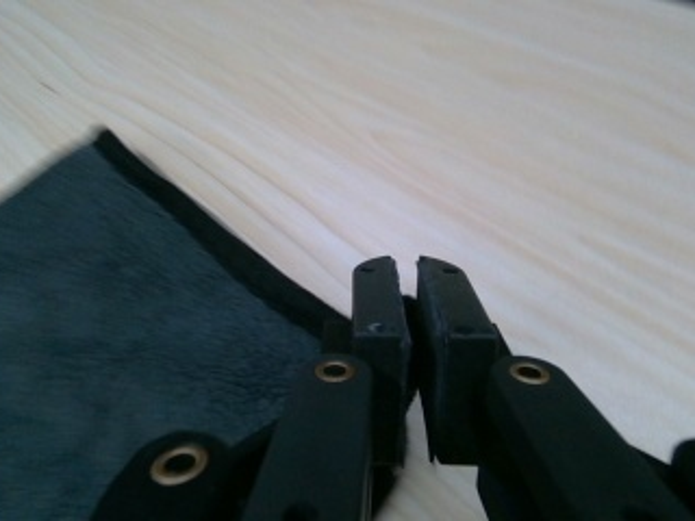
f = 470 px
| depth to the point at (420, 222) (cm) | 18.8 |
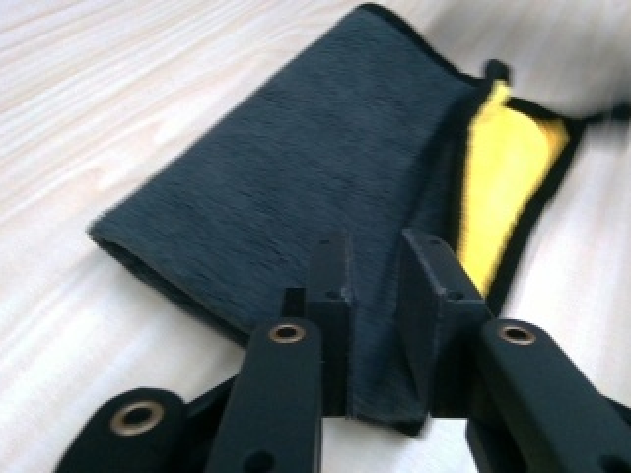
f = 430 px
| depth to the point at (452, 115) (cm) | 23.0 |
